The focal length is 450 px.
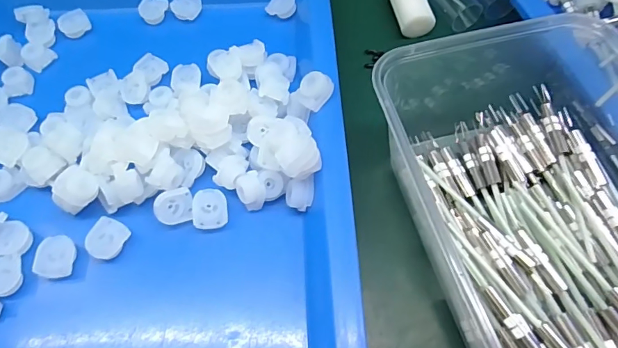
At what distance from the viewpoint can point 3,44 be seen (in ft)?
0.850

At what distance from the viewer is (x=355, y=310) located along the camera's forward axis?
0.585ft

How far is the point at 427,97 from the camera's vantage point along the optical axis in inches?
10.30

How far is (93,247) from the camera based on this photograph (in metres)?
0.205

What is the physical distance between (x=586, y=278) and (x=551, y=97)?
0.088m

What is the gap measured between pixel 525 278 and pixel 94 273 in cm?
19.2

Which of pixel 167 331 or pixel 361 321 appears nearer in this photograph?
pixel 361 321

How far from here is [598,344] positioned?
0.188 meters

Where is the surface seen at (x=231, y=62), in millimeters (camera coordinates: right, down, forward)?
(-44, -63, 248)

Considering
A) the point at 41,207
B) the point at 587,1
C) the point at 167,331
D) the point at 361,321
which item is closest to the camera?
the point at 361,321

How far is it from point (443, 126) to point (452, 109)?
12 mm

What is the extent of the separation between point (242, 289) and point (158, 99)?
11.7 centimetres

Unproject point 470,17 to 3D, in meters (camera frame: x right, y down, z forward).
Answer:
(0.099, -0.097, 0.277)

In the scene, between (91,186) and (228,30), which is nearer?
(91,186)

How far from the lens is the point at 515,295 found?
0.192m

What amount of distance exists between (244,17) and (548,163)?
19.9cm

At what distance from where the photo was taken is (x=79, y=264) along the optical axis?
0.206 metres

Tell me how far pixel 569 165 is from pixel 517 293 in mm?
68

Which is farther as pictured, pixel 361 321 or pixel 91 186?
pixel 91 186

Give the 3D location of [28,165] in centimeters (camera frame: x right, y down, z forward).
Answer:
(-14.2, -0.4, 21.7)

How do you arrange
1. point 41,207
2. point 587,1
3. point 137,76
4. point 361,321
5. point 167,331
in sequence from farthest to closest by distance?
point 587,1 → point 137,76 → point 41,207 → point 167,331 → point 361,321

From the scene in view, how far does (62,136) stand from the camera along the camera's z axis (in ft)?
0.739

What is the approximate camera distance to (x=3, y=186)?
0.729 ft
